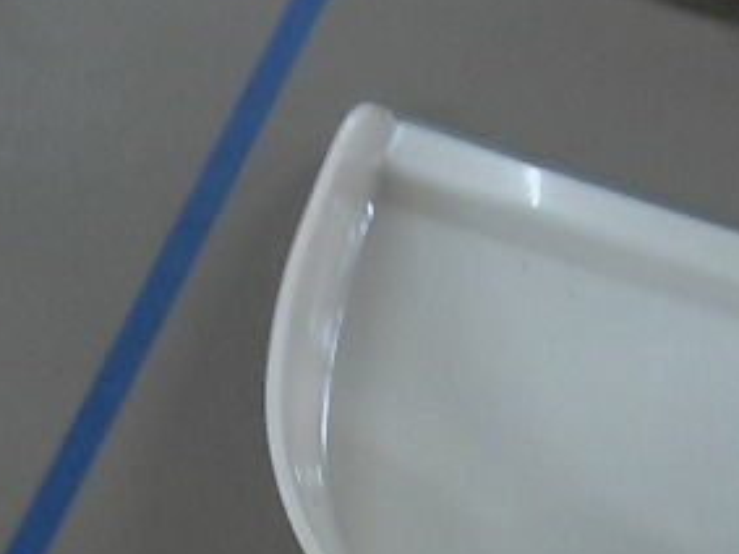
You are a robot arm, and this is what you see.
1. what is distance of the spot at pixel (345, 105) to the camera
In millimeters, please. Leave out the unit.
355
2. What is the distance between the spot at pixel (675, 495) and the spot at pixel (494, 307), measured point to point in millimeters? Leave out the unit.
67
3. I need to know if the spot at pixel (165, 257) is closer than 470 mm to the camera. Reply YES or NO.
YES
4. Tell me the distance between the camera and the spot at pixel (661, 267). In millimeters, please. Leave out the unit.
336
5. Could you tell me how far apart the spot at pixel (345, 105) and the spot at pixel (661, 267) really are in millimeters? Leave out the unit.
98
6. How long would a straight line from the spot at pixel (165, 257) to the spot at pixel (95, 314) be in millimeters? Leave out the unit.
25
